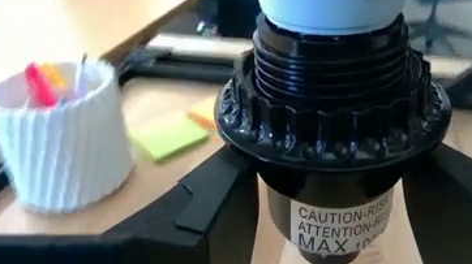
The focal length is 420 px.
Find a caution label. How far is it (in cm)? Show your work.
Location: (331, 230)
Endpoints: (290, 230), (388, 219)
Apparent size = √((388 - 290)² + (230 - 219)²) = 99 px
Actual size ≈ 2.4 cm
Distance = focal length · actual size / apparent size = 420 · 2.4 / 99 = 10.2 cm
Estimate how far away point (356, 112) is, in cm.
8.1
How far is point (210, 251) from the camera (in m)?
0.062
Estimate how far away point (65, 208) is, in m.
0.423
